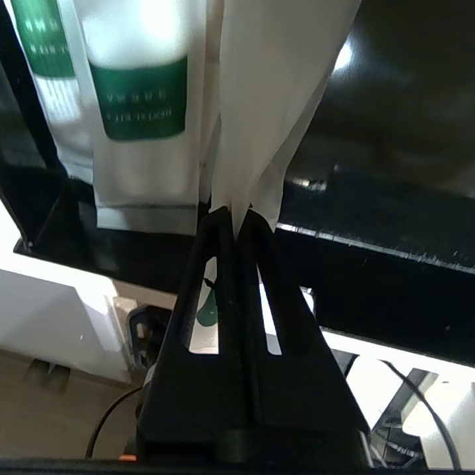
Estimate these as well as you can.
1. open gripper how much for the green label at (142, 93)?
2.5 cm
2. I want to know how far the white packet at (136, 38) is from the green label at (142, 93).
1.6 cm
